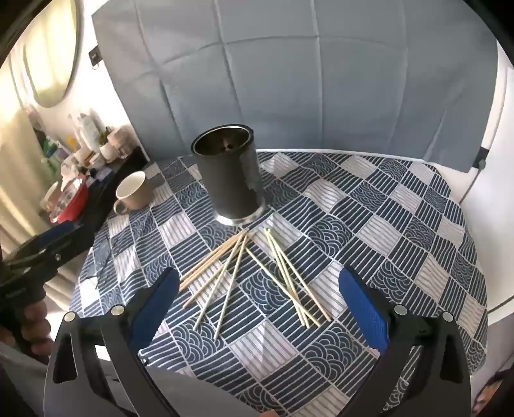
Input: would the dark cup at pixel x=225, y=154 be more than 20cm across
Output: no
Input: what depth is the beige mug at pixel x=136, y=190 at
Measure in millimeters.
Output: 418mm
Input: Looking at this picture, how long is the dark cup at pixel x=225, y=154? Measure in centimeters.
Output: 19.5cm
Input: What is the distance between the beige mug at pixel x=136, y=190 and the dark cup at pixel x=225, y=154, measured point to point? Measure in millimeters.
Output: 287mm
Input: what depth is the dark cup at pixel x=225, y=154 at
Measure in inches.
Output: 10.9in
